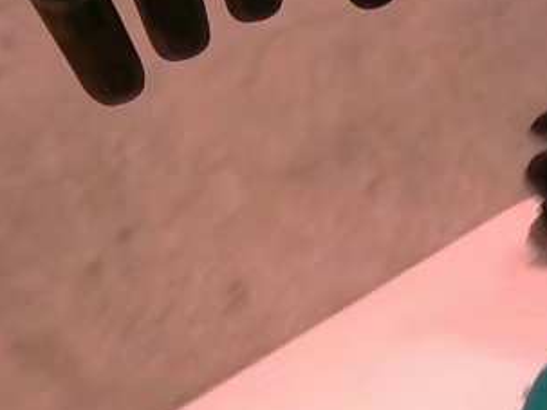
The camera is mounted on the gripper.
Prompt: Along the viewing direction, how far away is the spot at column 4, row 235?
Response: About 61.4 cm.

Prompt: How far apart are the spot at column 246, row 347 and the spot at column 4, row 235 in real space, point to point?
Response: About 24.4 cm.

Prompt: Find the distance between the spot at column 354, row 369 and the camera.
Response: About 58.3 cm.

Prompt: Checking: how far is the spot at column 105, row 262 from my camera right now?
Response: About 65.1 cm.

Prompt: Now find how far the spot at column 127, row 302 is from the spot at column 250, row 145.
Response: About 19.5 cm.

Prompt: Q: distance between the spot at column 105, row 262 and the spot at column 49, row 60?
Response: About 18.0 cm.

Prompt: Distance of the spot at column 49, row 60 from the lens?
Response: About 64.0 cm.

